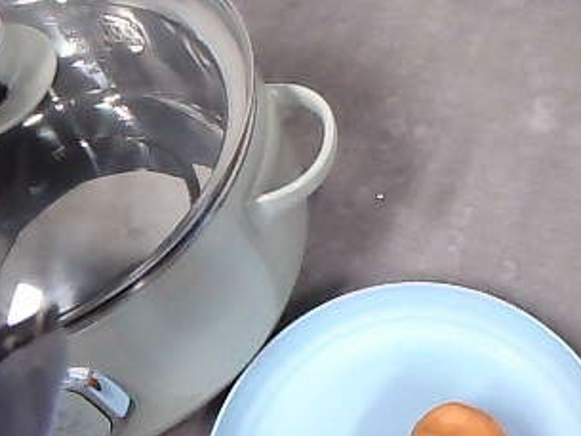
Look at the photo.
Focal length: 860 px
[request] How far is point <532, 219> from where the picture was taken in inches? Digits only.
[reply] 18.9
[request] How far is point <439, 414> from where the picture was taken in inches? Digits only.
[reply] 3.7
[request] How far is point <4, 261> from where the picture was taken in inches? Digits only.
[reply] 20.6
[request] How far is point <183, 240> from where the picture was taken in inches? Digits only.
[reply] 14.4
